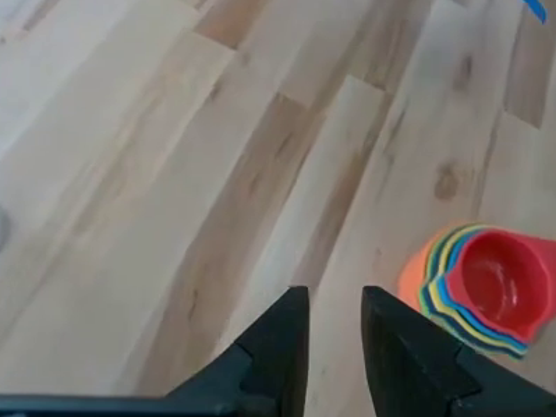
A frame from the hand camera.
The camera's distance to the table at pixel column 130, row 184 comes out to 31 cm.
From the lens, the surface at column 452, row 101 is about 39 cm away.
The direct distance between the table at pixel column 130, row 184 and the surface at column 180, row 60 works out to 11 cm.
The surface at column 213, row 152 appears at a camera distance of 33 cm.
